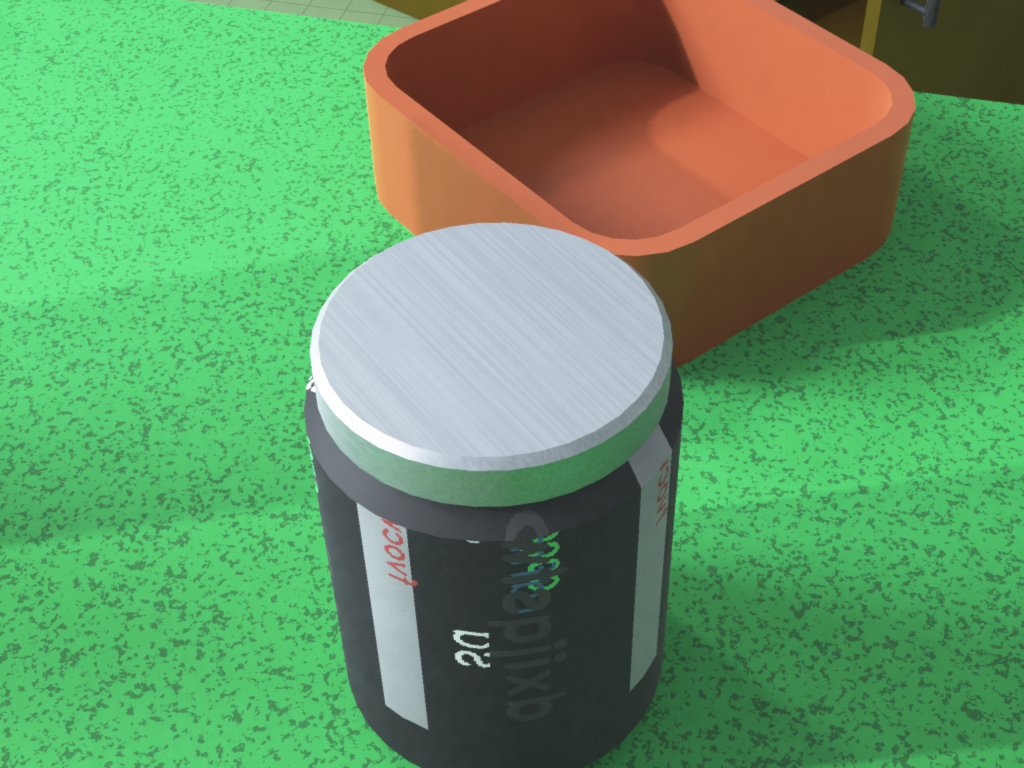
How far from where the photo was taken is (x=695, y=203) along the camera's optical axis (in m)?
0.556

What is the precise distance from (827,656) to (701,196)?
0.204 meters

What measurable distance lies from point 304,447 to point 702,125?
21.8 cm

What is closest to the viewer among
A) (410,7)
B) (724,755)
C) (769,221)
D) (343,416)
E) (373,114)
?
(343,416)

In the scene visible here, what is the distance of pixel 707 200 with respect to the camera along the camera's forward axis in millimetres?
557

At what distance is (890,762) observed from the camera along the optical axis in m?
0.392

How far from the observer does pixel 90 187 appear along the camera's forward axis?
1.890 feet

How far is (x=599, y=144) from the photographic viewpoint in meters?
0.584

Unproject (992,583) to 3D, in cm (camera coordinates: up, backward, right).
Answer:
(-5.7, -43.2, 13.8)

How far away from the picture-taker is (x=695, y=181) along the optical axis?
1.855 ft

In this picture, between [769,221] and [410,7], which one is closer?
[769,221]

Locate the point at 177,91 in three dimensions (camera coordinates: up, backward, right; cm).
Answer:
(12.0, -62.2, -13.8)

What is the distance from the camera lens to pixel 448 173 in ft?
1.665

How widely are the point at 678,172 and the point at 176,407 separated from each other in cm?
20.8

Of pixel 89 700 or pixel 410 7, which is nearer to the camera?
pixel 89 700

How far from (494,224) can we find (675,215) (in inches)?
8.07

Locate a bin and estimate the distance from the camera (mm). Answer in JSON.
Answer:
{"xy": [648, 142], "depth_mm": 584}

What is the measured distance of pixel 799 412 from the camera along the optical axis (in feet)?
1.583
